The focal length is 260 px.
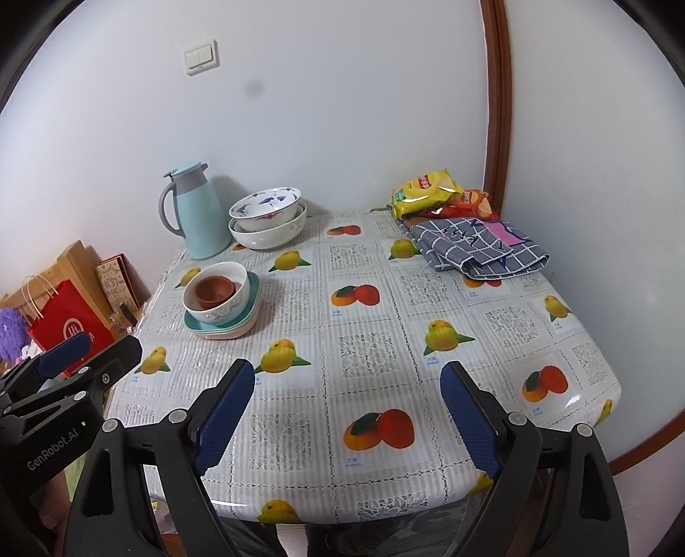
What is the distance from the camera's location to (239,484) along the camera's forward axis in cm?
22.7

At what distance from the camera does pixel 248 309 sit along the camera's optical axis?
40.2cm

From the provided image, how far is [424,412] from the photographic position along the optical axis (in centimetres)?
28.9

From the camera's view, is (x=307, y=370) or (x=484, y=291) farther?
(x=484, y=291)

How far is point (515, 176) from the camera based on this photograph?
612 millimetres

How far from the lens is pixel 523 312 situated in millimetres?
382

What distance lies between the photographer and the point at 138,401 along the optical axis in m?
0.300

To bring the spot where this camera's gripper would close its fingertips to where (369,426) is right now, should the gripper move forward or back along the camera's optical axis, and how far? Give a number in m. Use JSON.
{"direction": "forward", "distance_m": 0.155}

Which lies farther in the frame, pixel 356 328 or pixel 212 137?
pixel 212 137

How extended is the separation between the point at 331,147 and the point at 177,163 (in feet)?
1.424

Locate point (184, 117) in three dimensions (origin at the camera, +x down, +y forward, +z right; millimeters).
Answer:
(-460, 480, -431)

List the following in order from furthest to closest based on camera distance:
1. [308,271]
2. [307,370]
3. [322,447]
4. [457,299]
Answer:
[308,271] > [457,299] > [307,370] > [322,447]

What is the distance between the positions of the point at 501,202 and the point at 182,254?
98.0 centimetres

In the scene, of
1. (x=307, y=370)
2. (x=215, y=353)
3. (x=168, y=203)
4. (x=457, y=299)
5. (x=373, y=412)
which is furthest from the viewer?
(x=168, y=203)

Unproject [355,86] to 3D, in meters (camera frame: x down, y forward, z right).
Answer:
(-0.518, 0.519, 0.019)

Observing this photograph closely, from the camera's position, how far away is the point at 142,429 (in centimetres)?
6.3

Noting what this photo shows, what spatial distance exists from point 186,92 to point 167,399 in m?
0.706

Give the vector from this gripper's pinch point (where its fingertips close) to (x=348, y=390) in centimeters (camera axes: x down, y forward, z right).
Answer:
(8.9, 19.2, -0.1)

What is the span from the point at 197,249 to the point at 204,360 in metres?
0.340

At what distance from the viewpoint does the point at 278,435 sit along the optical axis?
10.94 inches

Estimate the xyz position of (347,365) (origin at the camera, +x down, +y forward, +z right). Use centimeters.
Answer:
(10.0, 35.1, 0.0)

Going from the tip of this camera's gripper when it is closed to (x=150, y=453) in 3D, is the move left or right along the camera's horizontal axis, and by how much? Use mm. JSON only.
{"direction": "left", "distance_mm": 69}

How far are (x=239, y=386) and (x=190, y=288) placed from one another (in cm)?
38.4

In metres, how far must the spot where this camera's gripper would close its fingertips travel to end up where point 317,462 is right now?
0.202

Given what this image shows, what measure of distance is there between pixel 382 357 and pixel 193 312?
0.291 metres

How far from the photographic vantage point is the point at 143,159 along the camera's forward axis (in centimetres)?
51.4

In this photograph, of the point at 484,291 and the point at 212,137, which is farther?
the point at 212,137
